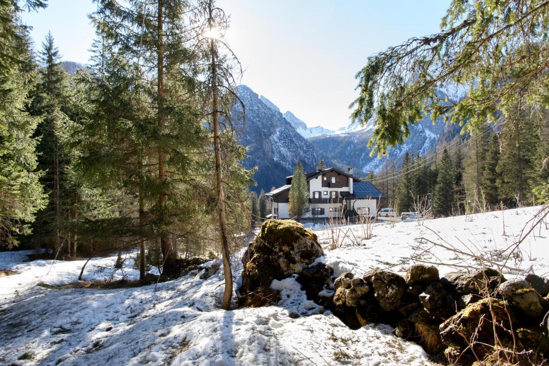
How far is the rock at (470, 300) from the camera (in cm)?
325.4
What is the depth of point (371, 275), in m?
4.352
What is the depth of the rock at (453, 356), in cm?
286.7
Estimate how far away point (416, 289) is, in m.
3.809
